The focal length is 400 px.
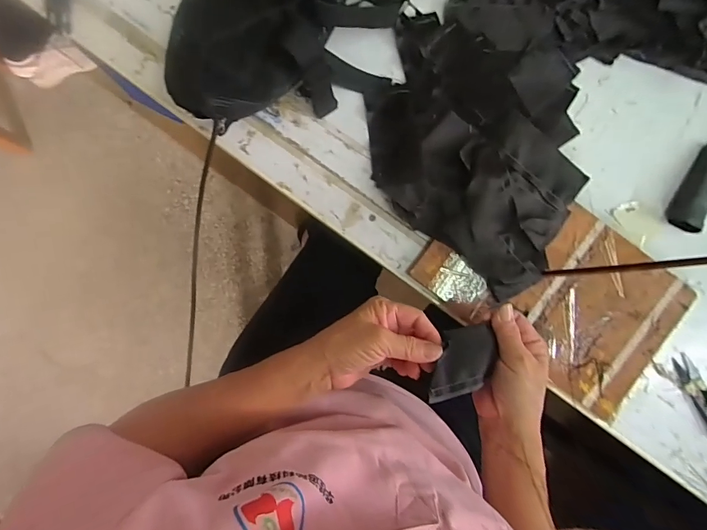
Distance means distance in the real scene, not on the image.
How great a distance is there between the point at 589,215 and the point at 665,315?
5.40 inches

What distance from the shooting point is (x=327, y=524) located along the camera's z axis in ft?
0.811

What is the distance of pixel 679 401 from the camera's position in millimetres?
480

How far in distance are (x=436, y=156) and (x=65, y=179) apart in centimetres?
120.1

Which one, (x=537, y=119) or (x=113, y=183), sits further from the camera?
(x=113, y=183)

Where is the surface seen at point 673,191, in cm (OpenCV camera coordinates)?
(35.8, -8.3, 48.3)

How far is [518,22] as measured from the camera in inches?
18.28

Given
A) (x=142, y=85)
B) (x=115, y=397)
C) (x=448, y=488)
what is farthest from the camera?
(x=115, y=397)

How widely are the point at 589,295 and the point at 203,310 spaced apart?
101.6 centimetres

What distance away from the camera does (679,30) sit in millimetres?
455

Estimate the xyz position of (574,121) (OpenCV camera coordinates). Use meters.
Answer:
(0.253, -0.166, 0.487)

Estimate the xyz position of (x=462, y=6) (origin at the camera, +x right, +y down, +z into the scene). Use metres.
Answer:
(0.123, -0.296, 0.471)

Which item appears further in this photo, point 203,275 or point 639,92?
point 203,275

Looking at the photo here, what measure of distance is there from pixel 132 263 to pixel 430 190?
101.6cm

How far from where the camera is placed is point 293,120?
1.493 feet

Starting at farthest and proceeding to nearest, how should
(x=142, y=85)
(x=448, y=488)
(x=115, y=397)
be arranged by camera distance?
(x=115, y=397), (x=142, y=85), (x=448, y=488)

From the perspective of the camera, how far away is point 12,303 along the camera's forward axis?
3.757 ft

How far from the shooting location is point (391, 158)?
0.452 metres

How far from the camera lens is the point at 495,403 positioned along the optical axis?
0.380 metres

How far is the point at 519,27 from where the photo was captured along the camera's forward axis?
46.4 centimetres

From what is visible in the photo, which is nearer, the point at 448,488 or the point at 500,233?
the point at 448,488

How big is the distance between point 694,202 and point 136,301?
1202 mm

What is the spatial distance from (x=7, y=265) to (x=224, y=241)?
0.689m
